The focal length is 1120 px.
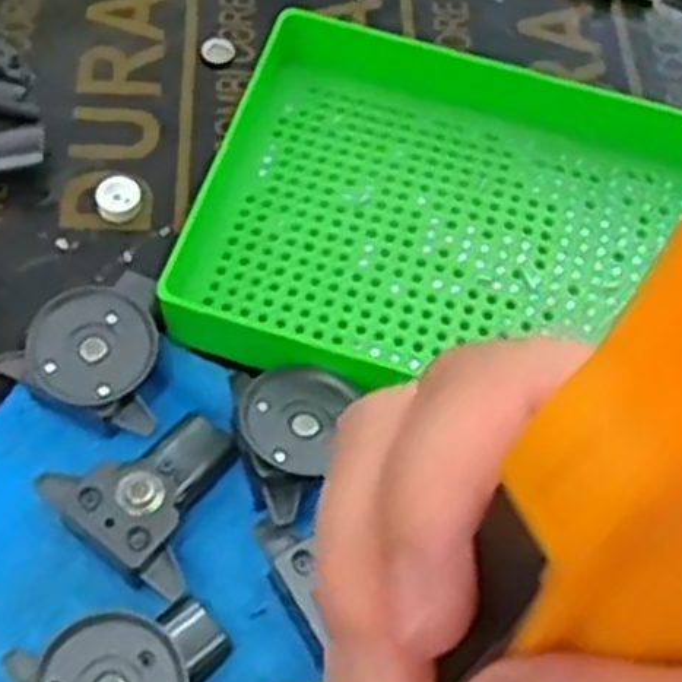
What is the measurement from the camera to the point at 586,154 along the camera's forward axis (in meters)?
0.455

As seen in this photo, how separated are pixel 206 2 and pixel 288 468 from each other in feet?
0.790

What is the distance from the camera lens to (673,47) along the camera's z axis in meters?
0.506

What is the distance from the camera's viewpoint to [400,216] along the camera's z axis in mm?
434

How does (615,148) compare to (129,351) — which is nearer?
(129,351)

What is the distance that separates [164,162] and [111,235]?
0.042 meters

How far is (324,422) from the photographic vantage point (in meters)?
0.372

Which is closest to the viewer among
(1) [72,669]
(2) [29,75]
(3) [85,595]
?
(1) [72,669]

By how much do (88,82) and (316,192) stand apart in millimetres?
116

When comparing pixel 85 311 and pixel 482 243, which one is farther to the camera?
pixel 482 243

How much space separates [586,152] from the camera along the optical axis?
45.5cm

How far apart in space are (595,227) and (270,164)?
0.421ft

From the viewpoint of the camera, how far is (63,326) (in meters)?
0.374

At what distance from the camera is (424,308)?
1.360 ft

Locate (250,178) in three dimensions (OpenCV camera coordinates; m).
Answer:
(-0.036, -0.064, 0.435)

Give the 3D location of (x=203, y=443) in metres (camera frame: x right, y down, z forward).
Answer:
(-0.047, 0.034, 0.382)

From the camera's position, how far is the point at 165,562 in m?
0.353

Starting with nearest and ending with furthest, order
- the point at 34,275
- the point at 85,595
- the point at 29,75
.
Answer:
1. the point at 85,595
2. the point at 34,275
3. the point at 29,75

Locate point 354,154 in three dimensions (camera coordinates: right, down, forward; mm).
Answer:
(5, -75, 447)

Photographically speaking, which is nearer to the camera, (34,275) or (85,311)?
(85,311)

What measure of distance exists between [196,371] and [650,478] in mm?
279

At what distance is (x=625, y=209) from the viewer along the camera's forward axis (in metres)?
0.446

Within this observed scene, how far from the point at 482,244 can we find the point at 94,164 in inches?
6.25
